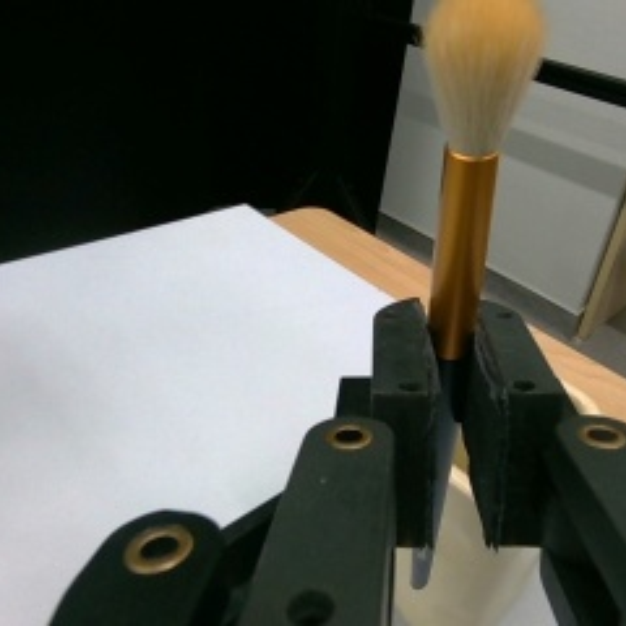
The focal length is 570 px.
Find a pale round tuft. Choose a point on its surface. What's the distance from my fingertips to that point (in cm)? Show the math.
Where the fingertips would meet: pixel (440, 345), depth ≈ 11.2 cm
Pale round tuft: pixel (483, 32), depth ≈ 7.1 cm
Forward = object depth - fingertip depth = 7.1 - 11.2 = -4.1 cm
Right of the fingertips ≈ 0.2 cm
Down from the fingertips ≈ -4.2 cm
Total distance = sqrt(forward^2 + right^2 + down^2) = sqrt((-4.1)^2 + 0.2^2 + (-4.2)^2) = 5.9 cm
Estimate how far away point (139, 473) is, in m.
0.305
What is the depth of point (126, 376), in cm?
36.5
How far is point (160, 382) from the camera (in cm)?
36.4
